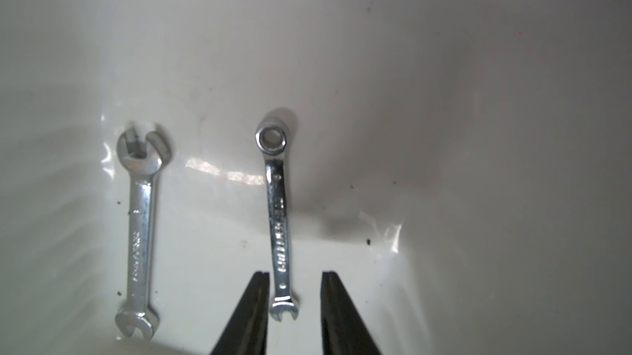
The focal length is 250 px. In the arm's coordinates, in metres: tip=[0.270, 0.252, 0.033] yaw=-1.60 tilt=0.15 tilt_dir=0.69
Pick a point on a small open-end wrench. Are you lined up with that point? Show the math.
Small open-end wrench: at (144, 159)
Spot straight below the gripper: (294, 245)
Offset right in the picture ≈ -0.065 m
Offset up in the picture ≈ 0.039 m
Picture right, in the arm's axes = (cos(yaw), sin(yaw)) = (cos(-1.60), sin(-1.60)) = (-0.029, -1.000)
Picture up, in the arm's axes = (-sin(yaw), cos(yaw)) = (1.000, -0.029)
Move = offset right × picture right + offset up × picture up = -0.065 × (-0.029, -1.000) + 0.039 × (1.000, -0.029) = (0.041, 0.064) m
Target = tip + move = (0.270, 0.252) + (0.041, 0.064) = (0.311, 0.316) m
Distance to move = √(0.041² + 0.064²) = 0.076 m
Lined up (within 0.02 m)? 0.076 ≥ 0.02, so no
